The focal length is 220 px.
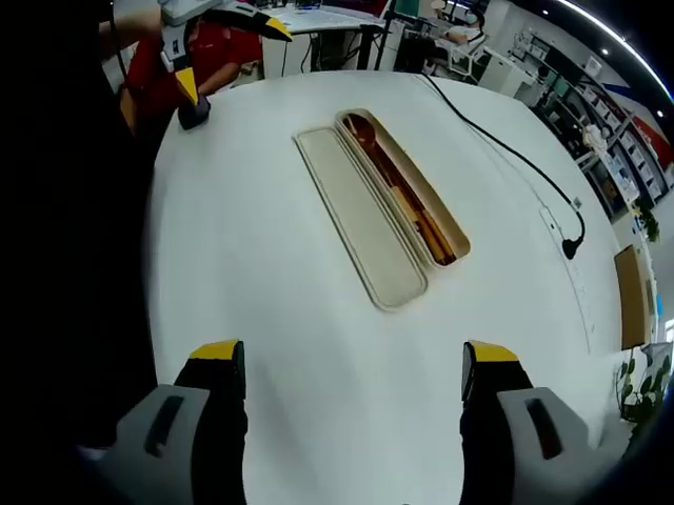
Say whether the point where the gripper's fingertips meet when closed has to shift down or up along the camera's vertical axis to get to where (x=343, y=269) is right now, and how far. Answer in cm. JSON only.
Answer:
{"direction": "up", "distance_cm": 3.5}

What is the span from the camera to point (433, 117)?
331 millimetres

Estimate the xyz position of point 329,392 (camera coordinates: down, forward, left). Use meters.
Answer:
(0.117, 0.150, 0.015)

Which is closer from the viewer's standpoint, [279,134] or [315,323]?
[315,323]

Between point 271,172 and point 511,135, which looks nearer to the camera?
point 271,172

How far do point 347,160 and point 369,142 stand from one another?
3.8 centimetres

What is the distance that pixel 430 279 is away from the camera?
199mm

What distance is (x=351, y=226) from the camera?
0.700 ft

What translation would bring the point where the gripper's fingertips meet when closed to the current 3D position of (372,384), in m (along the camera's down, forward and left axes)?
(0.057, 0.028, -0.009)

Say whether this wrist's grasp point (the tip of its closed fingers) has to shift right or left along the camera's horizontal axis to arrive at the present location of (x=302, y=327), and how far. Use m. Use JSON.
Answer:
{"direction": "left", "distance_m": 0.048}

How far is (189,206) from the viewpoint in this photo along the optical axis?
205 millimetres

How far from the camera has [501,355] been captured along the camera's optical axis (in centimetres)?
7.6

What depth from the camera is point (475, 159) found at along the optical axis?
29.4cm

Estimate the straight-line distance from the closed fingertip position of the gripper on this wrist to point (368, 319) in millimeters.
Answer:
52

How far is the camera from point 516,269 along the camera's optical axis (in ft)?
0.709

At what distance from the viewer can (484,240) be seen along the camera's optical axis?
22.8 centimetres

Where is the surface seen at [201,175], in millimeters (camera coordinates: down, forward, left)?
(-91, 226, 184)

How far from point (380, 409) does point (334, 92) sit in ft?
1.497

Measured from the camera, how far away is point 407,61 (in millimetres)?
1537

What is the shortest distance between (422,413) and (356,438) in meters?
0.061

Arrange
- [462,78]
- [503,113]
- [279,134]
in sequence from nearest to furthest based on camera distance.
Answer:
[279,134] < [503,113] < [462,78]

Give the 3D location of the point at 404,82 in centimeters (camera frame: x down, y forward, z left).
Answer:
(-37.4, 39.2, -12.9)

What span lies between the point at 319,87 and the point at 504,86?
332.6cm

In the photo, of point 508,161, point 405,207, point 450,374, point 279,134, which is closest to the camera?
point 450,374

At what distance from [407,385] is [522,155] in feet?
1.617

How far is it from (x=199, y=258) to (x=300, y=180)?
0.445 ft
